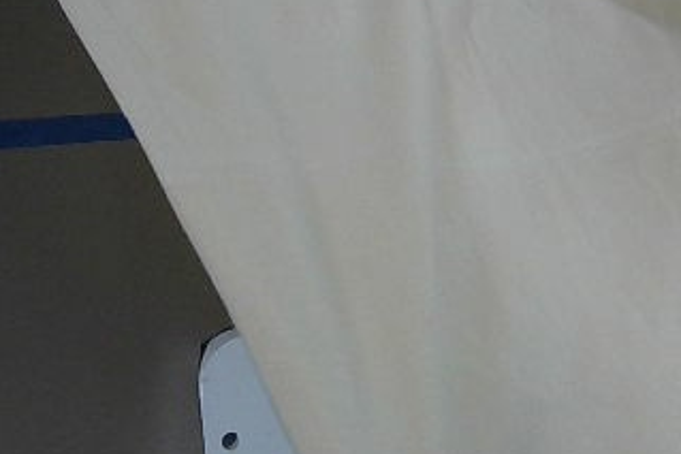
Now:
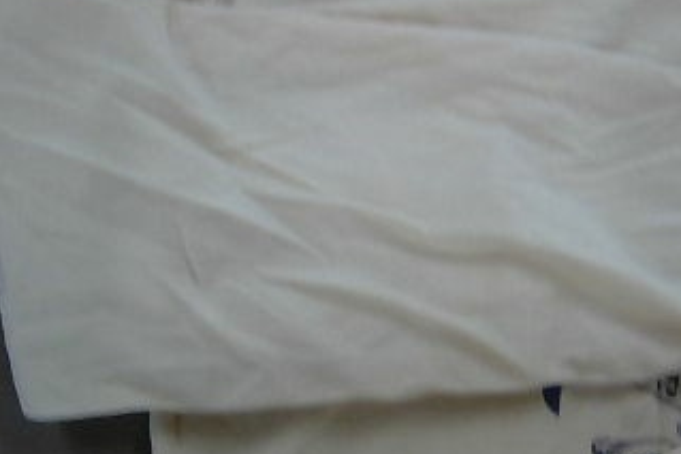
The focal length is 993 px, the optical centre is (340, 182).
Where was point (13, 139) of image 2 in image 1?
out of view
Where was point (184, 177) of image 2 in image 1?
out of view
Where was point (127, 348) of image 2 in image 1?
out of view
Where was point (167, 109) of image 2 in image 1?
out of view
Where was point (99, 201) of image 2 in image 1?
out of view
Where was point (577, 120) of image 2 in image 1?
out of view
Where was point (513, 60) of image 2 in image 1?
out of view
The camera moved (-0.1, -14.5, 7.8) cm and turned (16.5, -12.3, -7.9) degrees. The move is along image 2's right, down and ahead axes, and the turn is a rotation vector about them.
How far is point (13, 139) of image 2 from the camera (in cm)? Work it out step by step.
Same point in image 1: out of view, so can't triangulate
Depth ≈ 29.3 cm
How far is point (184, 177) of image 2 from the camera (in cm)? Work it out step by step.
Same point in image 1: out of view, so can't triangulate
Depth ≈ 30.9 cm
